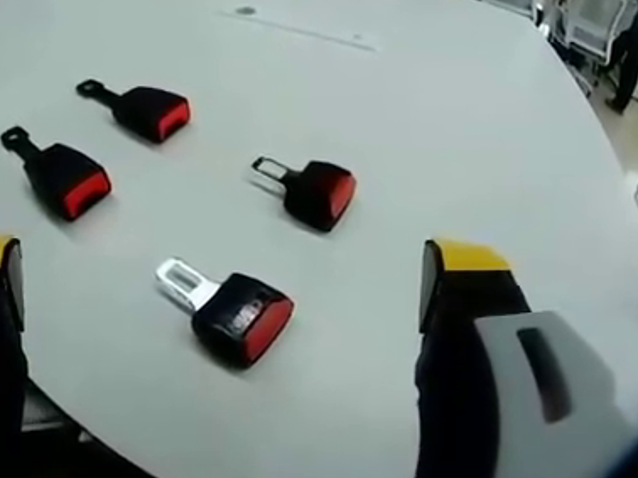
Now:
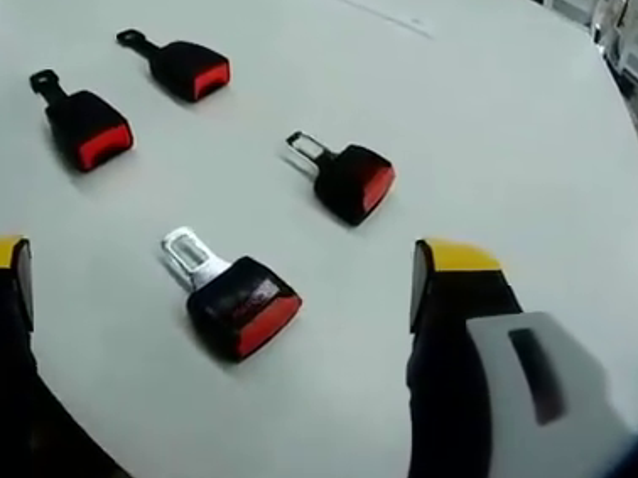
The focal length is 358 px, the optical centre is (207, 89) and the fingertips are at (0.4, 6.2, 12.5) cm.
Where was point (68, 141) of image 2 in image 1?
[49, 193]
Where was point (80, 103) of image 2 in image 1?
[55, 156]
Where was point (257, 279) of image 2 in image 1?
[250, 290]
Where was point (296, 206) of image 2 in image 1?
[270, 223]
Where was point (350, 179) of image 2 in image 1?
[315, 192]
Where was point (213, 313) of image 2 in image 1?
[217, 326]
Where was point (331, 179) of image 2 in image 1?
[298, 194]
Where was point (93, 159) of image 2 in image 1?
[77, 208]
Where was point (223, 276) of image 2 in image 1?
[218, 293]
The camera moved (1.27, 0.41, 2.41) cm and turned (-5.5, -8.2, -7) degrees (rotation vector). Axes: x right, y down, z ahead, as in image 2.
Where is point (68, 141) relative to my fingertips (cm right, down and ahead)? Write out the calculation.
In image 1: (49, 193)
Lens distortion: too large to triangulate
Depth ~ 25.7 cm
Right of the camera ~ -10.6 cm
Down from the camera ~ 3.9 cm
From the fingertips = (right, down, depth) - fingertips = (-10.6, 3.9, 25.7) - (0.4, 6.2, 12.5) = (-11.0, -2.3, 13.2) cm
Would closing now pinch that exact spot? no
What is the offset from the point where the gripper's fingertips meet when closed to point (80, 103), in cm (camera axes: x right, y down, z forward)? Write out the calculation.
In image 1: (55, 156)
Lens distortion: too large to triangulate
Depth ~ 29.0 cm
Right of the camera ~ -10.8 cm
Down from the camera ~ 1.2 cm
From the fingertips = (right, down, depth) - fingertips = (-10.8, 1.2, 29.0) - (0.4, 6.2, 12.5) = (-11.2, -5.0, 16.5) cm
Would closing now pinch that exact spot? no
